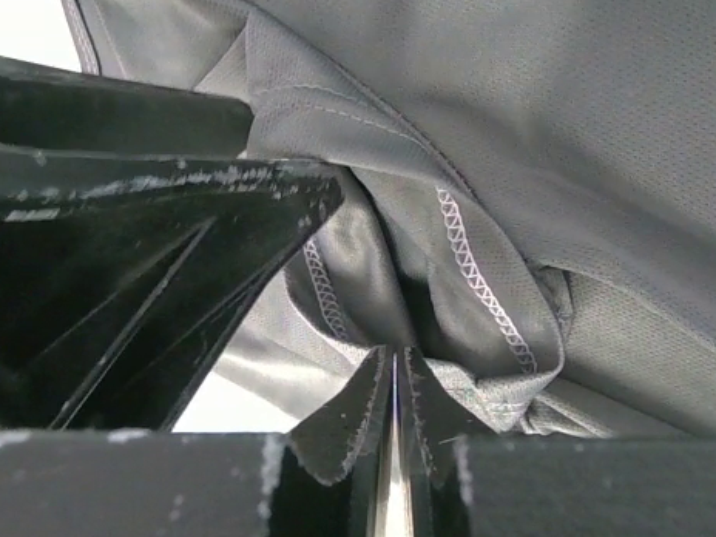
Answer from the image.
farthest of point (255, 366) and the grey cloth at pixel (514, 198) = point (255, 366)
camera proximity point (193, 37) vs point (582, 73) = point (582, 73)
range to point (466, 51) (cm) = 14
